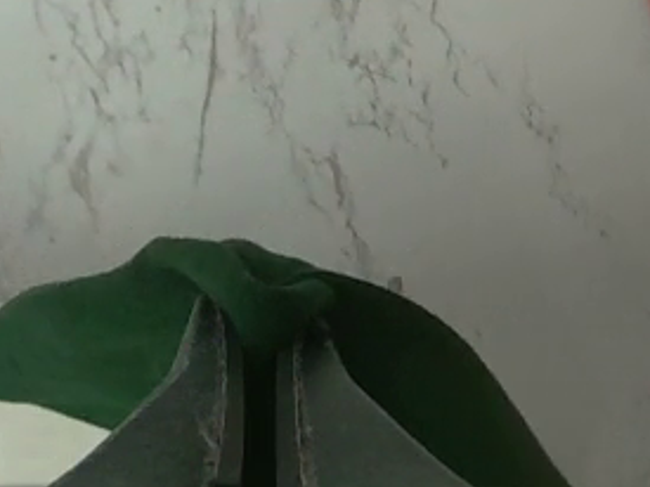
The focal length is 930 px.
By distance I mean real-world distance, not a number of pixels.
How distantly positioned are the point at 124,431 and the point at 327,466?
0.073 ft

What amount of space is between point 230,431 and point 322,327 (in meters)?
0.041

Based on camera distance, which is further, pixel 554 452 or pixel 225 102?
pixel 225 102

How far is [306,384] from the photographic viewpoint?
106mm

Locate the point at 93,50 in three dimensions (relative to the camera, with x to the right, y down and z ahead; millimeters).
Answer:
(-128, -107, 501)

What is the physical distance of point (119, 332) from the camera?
17.0cm

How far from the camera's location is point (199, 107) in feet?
1.553

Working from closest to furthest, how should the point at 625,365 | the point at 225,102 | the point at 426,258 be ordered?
the point at 625,365
the point at 426,258
the point at 225,102

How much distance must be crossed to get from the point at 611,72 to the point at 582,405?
0.142 m

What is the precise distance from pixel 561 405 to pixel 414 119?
0.142m

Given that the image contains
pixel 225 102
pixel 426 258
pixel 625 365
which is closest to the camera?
pixel 625 365

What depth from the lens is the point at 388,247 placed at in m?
0.431

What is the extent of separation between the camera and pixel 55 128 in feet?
1.658

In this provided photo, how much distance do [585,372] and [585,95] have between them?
4.67 inches

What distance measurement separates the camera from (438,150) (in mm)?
426

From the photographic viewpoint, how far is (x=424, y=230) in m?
0.425

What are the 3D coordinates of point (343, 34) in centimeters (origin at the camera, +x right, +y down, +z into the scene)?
(0.9, -10.2, 44.9)

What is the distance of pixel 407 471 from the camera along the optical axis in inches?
3.26

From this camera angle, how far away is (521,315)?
0.406 metres

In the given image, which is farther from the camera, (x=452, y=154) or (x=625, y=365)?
(x=452, y=154)

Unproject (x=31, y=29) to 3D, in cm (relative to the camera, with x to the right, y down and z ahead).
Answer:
(-16.9, -12.3, 51.9)

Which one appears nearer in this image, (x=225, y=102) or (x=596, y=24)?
(x=596, y=24)

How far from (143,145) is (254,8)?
9.2cm
